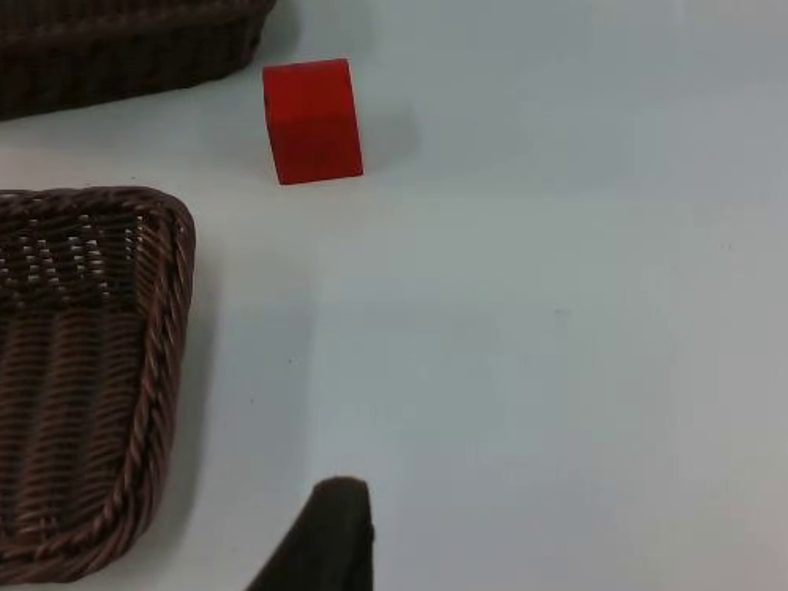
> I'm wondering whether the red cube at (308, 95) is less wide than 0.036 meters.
no
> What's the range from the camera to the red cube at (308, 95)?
53 centimeters
